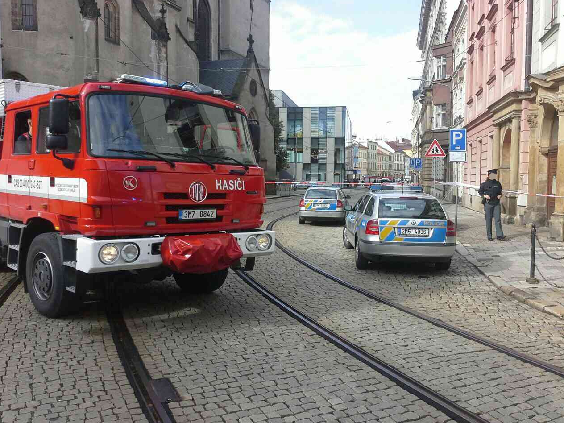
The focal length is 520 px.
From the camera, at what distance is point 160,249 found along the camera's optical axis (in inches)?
218

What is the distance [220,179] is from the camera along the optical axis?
6.10 meters

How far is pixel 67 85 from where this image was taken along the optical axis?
80.2 ft

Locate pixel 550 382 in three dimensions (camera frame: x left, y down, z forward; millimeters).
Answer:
(-2316, 1474, 4454)

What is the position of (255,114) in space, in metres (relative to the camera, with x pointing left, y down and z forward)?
(2.13, -7.88, 42.18)

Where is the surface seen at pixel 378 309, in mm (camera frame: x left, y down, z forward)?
(-1291, 1315, 6907)

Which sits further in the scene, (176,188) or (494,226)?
(494,226)

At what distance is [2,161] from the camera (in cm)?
727

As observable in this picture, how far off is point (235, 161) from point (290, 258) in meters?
5.03

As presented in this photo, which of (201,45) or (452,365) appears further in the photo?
(201,45)

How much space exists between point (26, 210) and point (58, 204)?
104cm

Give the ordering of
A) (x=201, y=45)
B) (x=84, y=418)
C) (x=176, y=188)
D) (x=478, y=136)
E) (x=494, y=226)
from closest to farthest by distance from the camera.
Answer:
1. (x=84, y=418)
2. (x=176, y=188)
3. (x=494, y=226)
4. (x=478, y=136)
5. (x=201, y=45)

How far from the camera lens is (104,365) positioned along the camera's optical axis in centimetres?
472

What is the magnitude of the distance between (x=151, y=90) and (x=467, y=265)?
7498 mm

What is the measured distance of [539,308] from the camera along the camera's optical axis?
23.2ft

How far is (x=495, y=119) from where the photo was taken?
19300mm

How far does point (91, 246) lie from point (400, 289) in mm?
4983

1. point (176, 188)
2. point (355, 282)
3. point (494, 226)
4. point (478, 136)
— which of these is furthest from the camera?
point (478, 136)

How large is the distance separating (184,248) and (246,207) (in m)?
1.24

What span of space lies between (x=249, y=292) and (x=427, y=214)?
12.2ft

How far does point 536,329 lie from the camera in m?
6.12

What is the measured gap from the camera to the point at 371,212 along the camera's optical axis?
9.78 m

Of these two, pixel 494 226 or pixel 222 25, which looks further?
pixel 222 25
